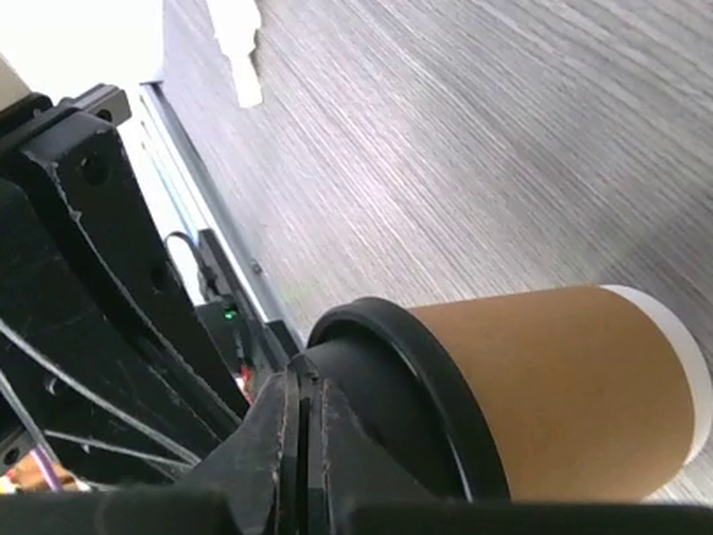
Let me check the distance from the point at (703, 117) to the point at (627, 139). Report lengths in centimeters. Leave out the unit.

2.4

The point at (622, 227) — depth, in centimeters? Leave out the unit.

21.0

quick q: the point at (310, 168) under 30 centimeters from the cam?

no

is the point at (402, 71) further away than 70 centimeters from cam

no

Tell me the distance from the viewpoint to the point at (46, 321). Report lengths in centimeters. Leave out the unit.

15.5

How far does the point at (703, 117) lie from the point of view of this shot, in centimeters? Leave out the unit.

18.0

